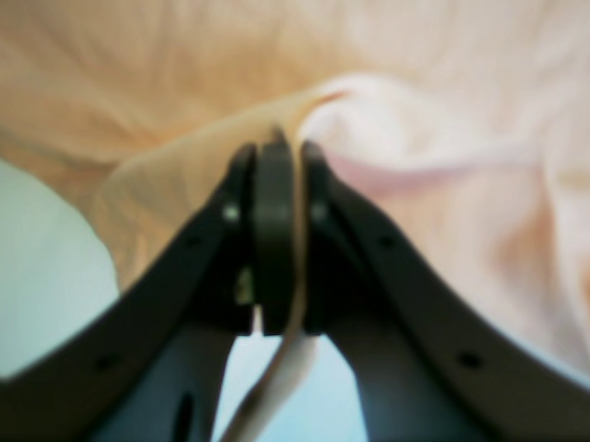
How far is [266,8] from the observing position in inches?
7.66

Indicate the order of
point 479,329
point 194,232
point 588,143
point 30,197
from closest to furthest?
point 479,329 < point 194,232 < point 588,143 < point 30,197

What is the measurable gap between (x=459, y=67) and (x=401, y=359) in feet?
0.459

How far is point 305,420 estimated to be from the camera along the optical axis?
0.580ft

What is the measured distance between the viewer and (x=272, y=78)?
19.5 cm

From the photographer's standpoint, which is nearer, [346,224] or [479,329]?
[479,329]

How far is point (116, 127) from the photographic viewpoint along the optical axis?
0.210m

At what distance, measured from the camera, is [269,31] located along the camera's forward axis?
194mm

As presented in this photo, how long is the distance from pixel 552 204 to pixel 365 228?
10.6 cm

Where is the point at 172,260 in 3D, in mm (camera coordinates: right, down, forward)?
(-21, 7, 79)

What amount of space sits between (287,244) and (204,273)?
0.071 feet

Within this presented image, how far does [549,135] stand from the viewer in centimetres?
16.1

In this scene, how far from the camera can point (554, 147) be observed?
0.522ft

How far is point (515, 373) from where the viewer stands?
0.057 meters

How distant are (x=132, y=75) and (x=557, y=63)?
179 millimetres

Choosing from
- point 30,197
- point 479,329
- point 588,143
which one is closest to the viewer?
point 479,329

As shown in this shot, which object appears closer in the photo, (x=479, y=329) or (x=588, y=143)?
(x=479, y=329)

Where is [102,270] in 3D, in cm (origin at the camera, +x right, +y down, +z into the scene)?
(-8.9, 2.3, 21.1)

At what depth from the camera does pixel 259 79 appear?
0.196 metres

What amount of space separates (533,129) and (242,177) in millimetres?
118

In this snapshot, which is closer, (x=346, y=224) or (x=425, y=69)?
(x=346, y=224)

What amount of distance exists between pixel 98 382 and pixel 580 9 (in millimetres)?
188

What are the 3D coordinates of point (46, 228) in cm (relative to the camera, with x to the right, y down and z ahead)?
(-12.4, 0.4, 22.4)
